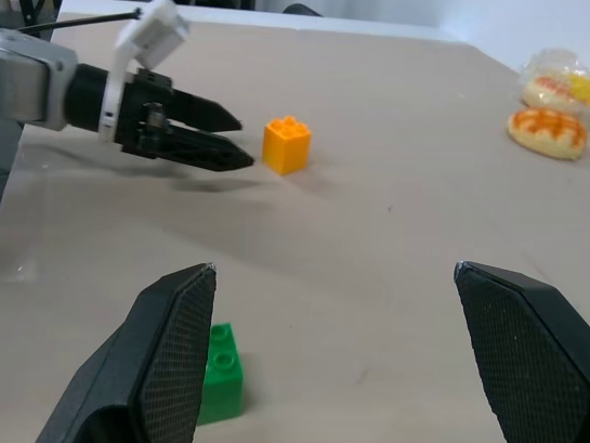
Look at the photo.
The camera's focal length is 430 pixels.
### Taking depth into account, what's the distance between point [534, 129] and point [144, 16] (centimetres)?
45.4 centimetres

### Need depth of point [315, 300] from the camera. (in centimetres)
27.5 centimetres

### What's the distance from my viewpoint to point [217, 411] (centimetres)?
20.0 centimetres

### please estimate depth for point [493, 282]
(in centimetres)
8.5 centimetres

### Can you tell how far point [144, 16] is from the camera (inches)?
12.2 inches

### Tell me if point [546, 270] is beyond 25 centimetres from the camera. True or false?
True

